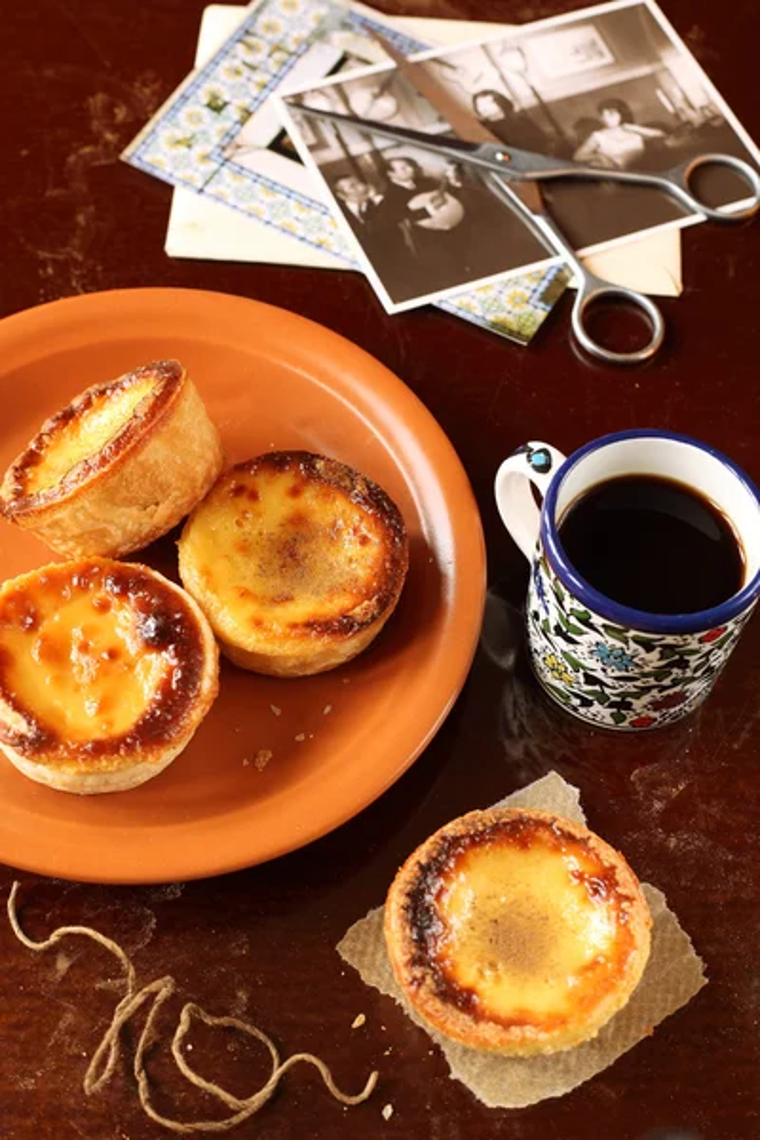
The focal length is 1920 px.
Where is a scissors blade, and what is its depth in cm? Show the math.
Location: (411, 135)
Opposite edges: (289, 105), (504, 160)
Size in the image = √((504 − 289)² + (160 − 105)²) = 222 px
Real size ≈ 8.0 cm
Depth = focal length × real size ÷ size in the image = 1920 × 8.0 ÷ 222 = 69.2 cm
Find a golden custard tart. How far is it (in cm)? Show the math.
Location: (517, 931)
Opposite edges: (386, 912), (648, 950)
Size in the image = √((648 − 386)² + (950 − 912)²) = 265 px
Real size ≈ 7.1 cm
Depth = focal length × real size ÷ size in the image = 1920 × 7.1 ÷ 265 = 51.4 cm
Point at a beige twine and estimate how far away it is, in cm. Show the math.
Location: (149, 1038)
Opposite edges: (8, 916), (358, 1102)
Size in the image = √((358 − 8)² + (1102 − 916)²) = 396 px
Real size ≈ 10.8 cm
Depth = focal length × real size ÷ size in the image = 1920 × 10.8 ÷ 396 = 52.4 cm
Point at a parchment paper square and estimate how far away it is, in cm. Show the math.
Location: (570, 1064)
Opposite edges: (369, 985), (700, 966)
Size in the image = √((700 − 369)² + (985 − 966)²) = 332 px
Real size ≈ 9.2 cm
Depth = focal length × real size ÷ size in the image = 1920 × 9.2 ÷ 332 = 53.2 cm
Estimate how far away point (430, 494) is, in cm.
59.8
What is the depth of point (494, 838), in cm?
52.8
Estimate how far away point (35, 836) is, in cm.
52.9
